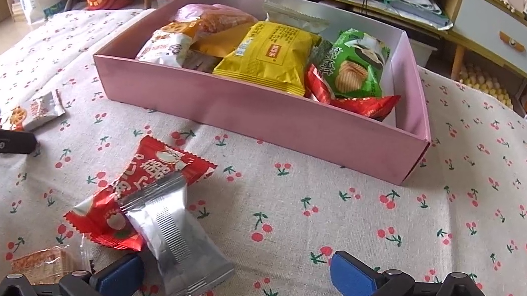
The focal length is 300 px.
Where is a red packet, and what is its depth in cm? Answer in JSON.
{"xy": [98, 217], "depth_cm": 14.8}
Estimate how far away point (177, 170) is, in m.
0.153
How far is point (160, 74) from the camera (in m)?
0.192
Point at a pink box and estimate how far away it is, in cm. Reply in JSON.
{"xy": [336, 136], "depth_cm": 18.0}
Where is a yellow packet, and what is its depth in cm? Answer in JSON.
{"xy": [272, 56], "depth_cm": 18.7}
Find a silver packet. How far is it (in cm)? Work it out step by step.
Position in the image: (192, 265)
Edges: (149, 185), (204, 291)
Apparent span = √((204 - 149)² + (291 - 185)²) = 119 px
True span ≈ 6.1 cm
Depth = focal length · true span / apparent span = 300 · 6.1 / 119 = 15.4 cm
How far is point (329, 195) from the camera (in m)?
0.184
